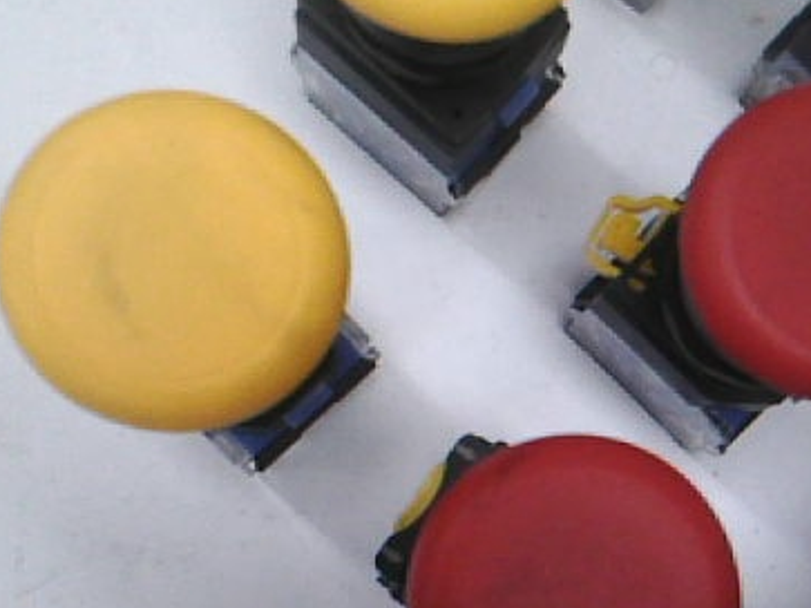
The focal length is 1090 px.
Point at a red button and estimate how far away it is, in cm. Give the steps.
Position in the image: (570, 595)
Edge pixels: (407, 604), (738, 604)
Size in the image = 738 - 407 = 331 px
Actual size ≈ 3.7 cm
Distance from the camera = focal length · actual size / size in the image = 1090 · 3.7 / 331 = 12.2 cm
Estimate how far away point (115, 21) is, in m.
0.195
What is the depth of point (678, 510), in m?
0.123
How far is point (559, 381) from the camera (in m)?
0.200
